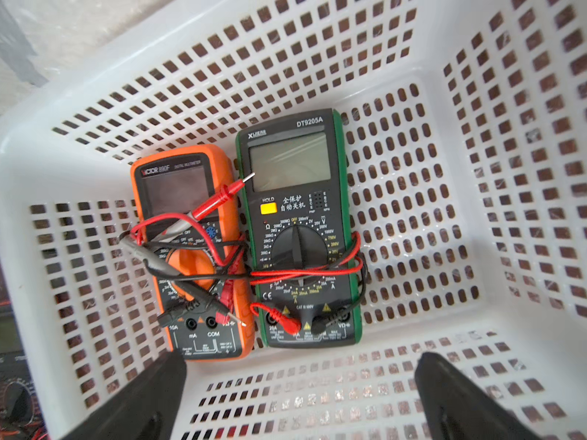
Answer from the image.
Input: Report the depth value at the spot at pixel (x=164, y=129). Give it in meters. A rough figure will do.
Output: 0.20 meters
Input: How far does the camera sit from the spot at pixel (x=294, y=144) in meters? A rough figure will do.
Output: 0.19 meters
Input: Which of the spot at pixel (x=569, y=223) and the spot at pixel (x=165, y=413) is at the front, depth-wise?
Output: the spot at pixel (x=165, y=413)
